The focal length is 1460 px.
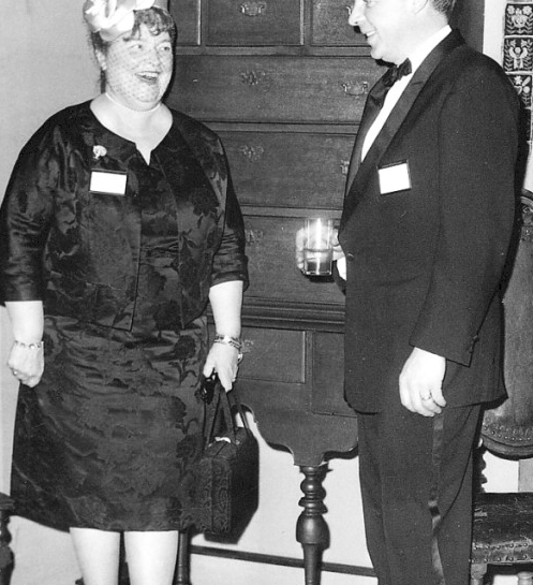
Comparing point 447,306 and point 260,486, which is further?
point 260,486

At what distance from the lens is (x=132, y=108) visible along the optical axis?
3.68 m

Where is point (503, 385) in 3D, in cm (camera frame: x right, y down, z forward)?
(54, 21, 334)

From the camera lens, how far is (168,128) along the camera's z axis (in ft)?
12.3

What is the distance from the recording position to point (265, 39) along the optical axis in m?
3.92

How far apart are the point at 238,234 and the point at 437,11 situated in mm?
916

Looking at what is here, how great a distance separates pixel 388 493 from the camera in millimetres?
3231

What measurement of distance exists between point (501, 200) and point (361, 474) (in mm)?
739

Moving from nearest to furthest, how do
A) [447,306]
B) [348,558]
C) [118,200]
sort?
[447,306]
[118,200]
[348,558]

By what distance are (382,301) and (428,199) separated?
25 cm

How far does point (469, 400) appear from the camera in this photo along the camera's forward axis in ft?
10.4

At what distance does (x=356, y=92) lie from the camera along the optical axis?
3840 mm

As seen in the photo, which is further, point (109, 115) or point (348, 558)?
point (348, 558)

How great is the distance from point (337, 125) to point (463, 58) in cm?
78

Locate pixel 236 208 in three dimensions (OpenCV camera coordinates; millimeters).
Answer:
(-79, -221, 3846)

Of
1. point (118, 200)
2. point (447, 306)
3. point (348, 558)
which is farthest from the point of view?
point (348, 558)

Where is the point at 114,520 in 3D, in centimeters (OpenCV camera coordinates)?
(-38, 57, 371)

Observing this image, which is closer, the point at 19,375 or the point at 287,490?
the point at 19,375

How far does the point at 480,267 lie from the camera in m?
3.05

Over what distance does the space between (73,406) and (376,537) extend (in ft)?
2.83

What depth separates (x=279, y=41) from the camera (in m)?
3.91

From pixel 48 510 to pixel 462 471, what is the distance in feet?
3.72

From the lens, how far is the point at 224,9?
397 cm
